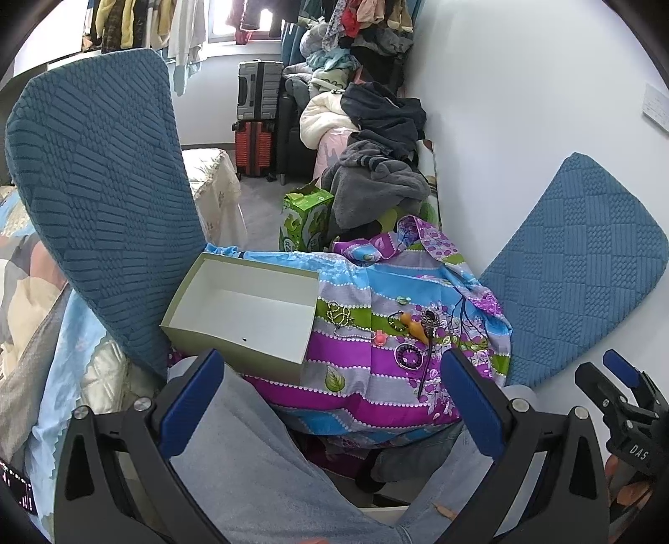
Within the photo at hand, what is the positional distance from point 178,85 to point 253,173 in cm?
85.6

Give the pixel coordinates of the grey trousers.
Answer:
(259, 452)

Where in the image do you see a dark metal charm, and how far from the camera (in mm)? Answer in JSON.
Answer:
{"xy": [431, 322], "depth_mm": 548}

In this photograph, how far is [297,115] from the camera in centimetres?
131.2

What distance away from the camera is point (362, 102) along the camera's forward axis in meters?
0.928

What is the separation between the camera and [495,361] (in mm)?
502

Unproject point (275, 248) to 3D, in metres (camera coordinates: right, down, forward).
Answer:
(-0.281, -0.139, 1.272)

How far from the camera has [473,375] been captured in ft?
0.273

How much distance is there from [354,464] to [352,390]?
442 mm

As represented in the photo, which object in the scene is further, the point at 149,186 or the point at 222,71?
the point at 222,71

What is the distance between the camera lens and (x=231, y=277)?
0.501 meters

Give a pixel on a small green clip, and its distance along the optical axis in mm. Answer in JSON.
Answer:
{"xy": [404, 299], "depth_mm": 593}

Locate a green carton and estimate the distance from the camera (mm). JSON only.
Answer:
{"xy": [305, 222], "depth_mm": 949}

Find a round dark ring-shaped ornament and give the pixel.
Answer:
[408, 358]

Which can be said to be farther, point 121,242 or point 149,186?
point 149,186

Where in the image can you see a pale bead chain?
[341,318]

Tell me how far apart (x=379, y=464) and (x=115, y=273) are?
0.763m

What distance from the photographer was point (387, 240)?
86.6 centimetres

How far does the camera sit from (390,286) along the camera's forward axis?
60.8 centimetres

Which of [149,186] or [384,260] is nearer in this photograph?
[149,186]

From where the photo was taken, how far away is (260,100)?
124.9 cm

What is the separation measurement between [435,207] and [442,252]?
305mm

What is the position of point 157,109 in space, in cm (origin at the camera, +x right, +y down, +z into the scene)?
(-29.9, -28.5, 29.3)
